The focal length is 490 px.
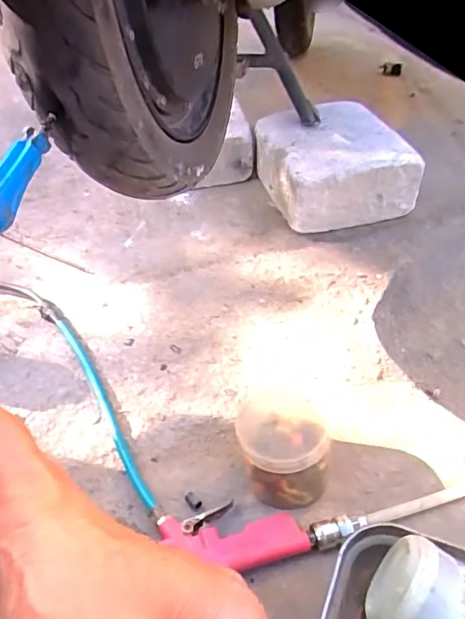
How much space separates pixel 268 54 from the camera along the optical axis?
73.2cm

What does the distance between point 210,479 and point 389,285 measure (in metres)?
0.350

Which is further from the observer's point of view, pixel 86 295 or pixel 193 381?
pixel 86 295

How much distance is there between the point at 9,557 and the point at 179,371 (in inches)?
15.50

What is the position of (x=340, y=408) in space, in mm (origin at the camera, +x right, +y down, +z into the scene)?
(117, 108, 534)

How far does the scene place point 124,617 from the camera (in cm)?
16.6

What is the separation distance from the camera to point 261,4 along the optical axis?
0.393 m

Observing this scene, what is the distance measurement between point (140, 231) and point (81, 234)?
96mm

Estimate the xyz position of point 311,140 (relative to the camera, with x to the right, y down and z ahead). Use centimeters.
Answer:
(12.2, -26.0, 75.8)

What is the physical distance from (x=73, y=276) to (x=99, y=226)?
12.5cm

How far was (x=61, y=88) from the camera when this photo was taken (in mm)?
305

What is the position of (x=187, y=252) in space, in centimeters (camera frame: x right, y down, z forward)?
(-6.6, -8.4, 72.0)

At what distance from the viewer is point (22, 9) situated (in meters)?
0.276

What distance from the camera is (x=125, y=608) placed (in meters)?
0.168

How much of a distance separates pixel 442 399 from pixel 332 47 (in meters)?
1.129

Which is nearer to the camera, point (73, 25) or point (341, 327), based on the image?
point (73, 25)

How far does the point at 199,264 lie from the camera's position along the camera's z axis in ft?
2.302

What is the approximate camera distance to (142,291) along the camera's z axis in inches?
26.43

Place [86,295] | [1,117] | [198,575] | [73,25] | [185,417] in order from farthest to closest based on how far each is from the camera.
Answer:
[1,117] → [86,295] → [185,417] → [73,25] → [198,575]

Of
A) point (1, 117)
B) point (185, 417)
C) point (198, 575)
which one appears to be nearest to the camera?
point (198, 575)

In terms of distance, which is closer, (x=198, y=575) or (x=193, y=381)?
(x=198, y=575)

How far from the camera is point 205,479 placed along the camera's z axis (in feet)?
1.576

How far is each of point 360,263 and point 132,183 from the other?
399mm
